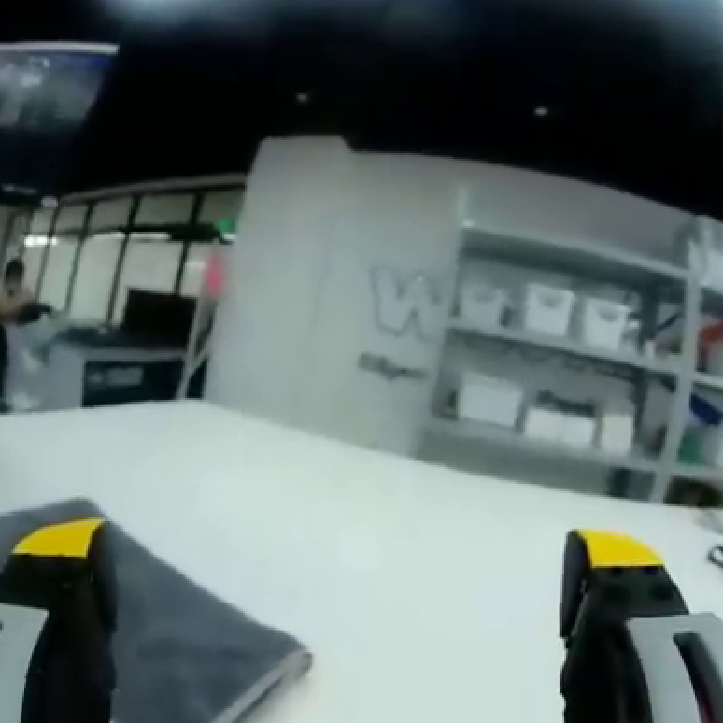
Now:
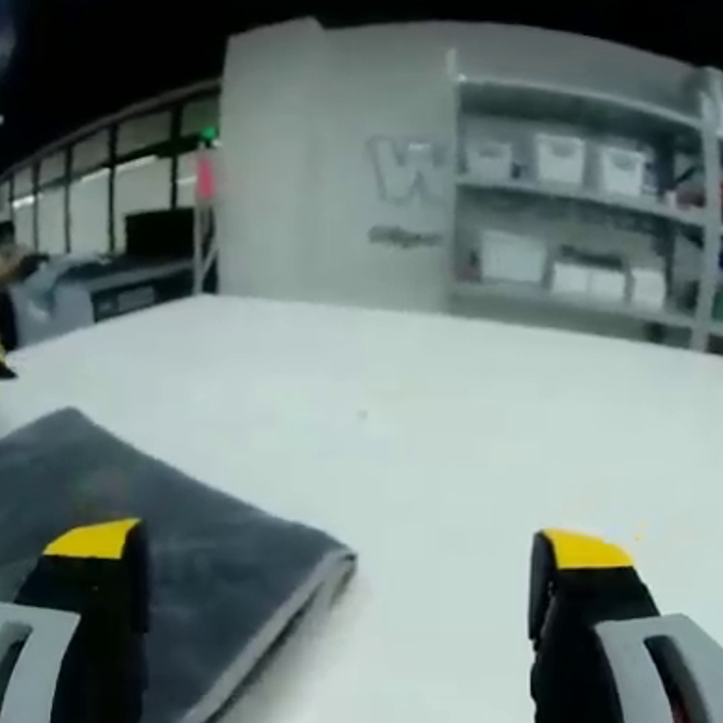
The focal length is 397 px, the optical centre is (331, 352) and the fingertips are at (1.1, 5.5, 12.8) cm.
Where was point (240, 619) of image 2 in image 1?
[227, 684]
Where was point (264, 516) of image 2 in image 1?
[247, 619]
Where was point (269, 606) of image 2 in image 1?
[246, 679]
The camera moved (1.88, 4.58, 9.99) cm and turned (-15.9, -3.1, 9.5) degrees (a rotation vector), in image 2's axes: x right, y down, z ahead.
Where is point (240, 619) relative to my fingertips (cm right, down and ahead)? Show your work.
Match in image 1: (227, 684)
Lens distortion: too large to triangulate
Depth: about 15.4 cm
Right of the camera: about -4.3 cm
Down from the camera: about 12.7 cm
From the fingertips = (right, down, depth) - fingertips = (-4.3, 12.7, 15.4) - (1.1, 5.5, 12.8) = (-5.4, 7.2, 2.6) cm
Between the fingers? no
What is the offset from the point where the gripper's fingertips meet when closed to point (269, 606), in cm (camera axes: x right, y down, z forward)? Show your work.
Match in image 1: (246, 679)
Lens distortion: too large to triangulate
Depth: about 16.4 cm
Right of the camera: about -3.0 cm
Down from the camera: about 12.4 cm
From the fingertips = (right, down, depth) - fingertips = (-3.0, 12.4, 16.4) - (1.1, 5.5, 12.8) = (-4.1, 6.9, 3.6) cm
Between the fingers? no
